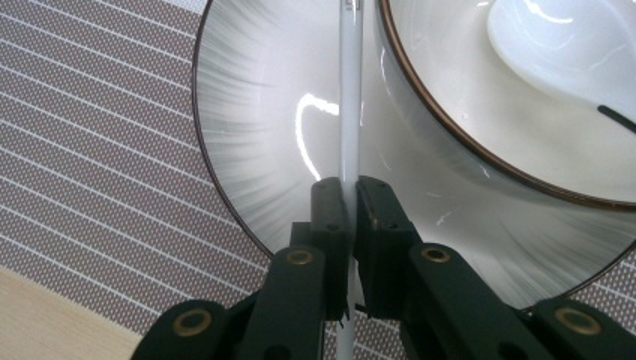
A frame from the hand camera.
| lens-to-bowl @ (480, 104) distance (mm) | 131 |
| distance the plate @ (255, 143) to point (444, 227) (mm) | 87 |
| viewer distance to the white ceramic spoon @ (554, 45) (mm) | 122 |
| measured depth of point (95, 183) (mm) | 159 |
